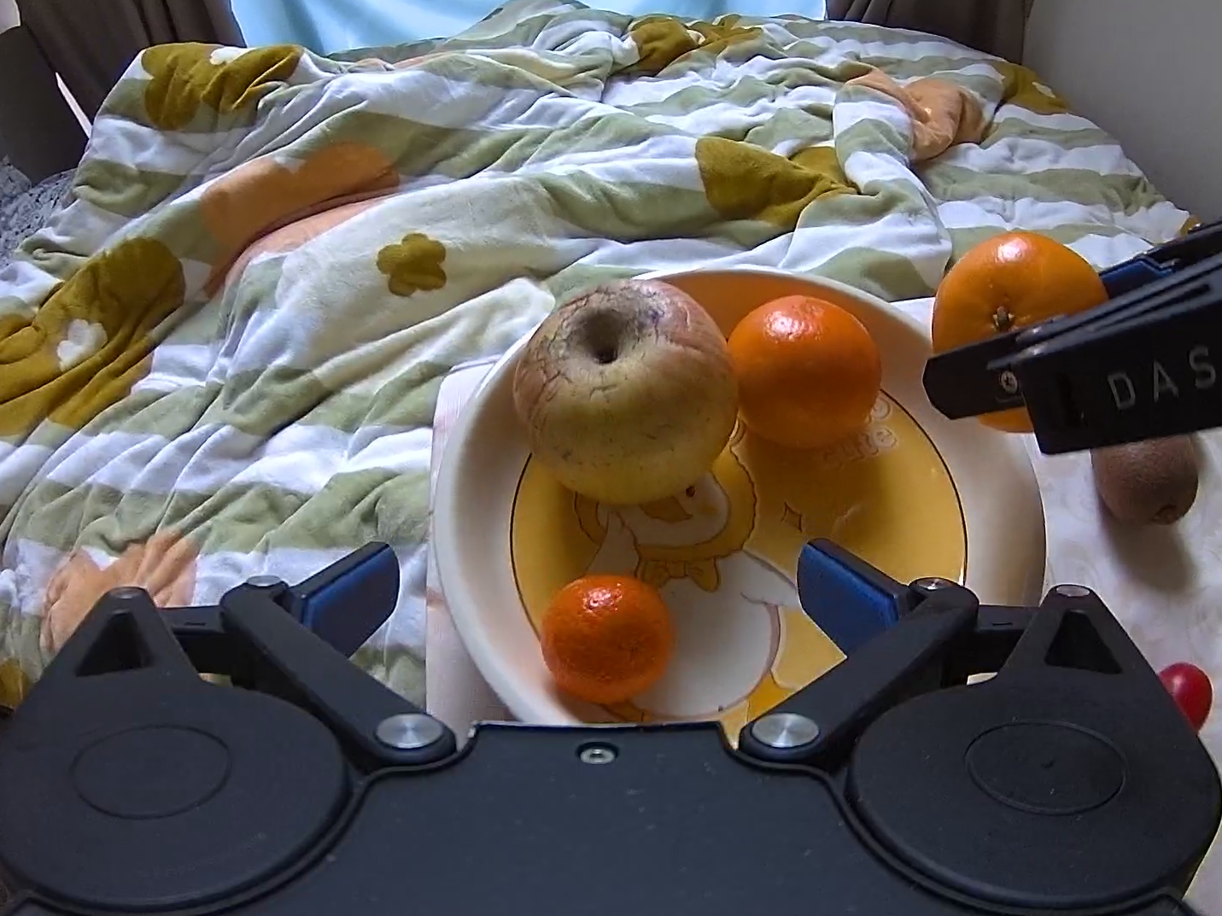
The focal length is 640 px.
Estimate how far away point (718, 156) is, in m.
0.597
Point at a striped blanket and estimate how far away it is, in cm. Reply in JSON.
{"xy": [186, 397], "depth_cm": 53.1}
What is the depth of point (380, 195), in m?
0.648
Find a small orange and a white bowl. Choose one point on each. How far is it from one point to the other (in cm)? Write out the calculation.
Small orange: at (808, 366), depth ≈ 19.7 cm
White bowl: at (480, 498), depth ≈ 20.0 cm
Difference in the image plane ≈ 11.3 cm
Depth difference = 20.0 - 19.7 = 0.3 cm
Distance = sqrt(difference in the image plane^2 + depth difference^2) = sqrt(11.3^2 + 0.3^2) = 11.3 cm
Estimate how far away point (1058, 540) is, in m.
0.193
